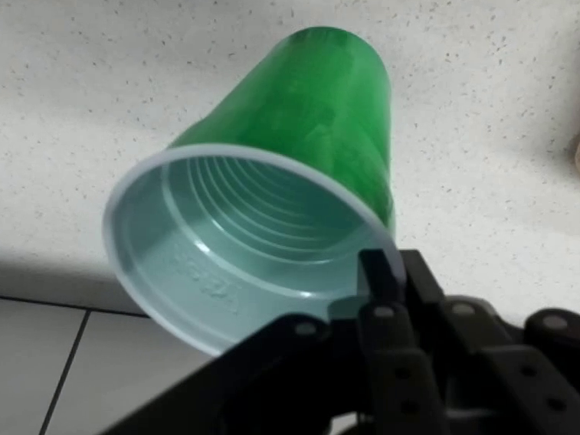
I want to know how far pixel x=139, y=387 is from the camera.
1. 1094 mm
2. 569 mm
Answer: 2.
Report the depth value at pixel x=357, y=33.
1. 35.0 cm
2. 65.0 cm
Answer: 1.
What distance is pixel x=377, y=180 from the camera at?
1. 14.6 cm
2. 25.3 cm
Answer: 1.
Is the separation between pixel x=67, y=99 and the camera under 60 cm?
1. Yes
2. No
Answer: 1.
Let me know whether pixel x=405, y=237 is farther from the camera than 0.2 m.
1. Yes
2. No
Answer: 1.
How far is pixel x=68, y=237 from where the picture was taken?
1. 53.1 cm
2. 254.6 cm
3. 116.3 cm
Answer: 1.
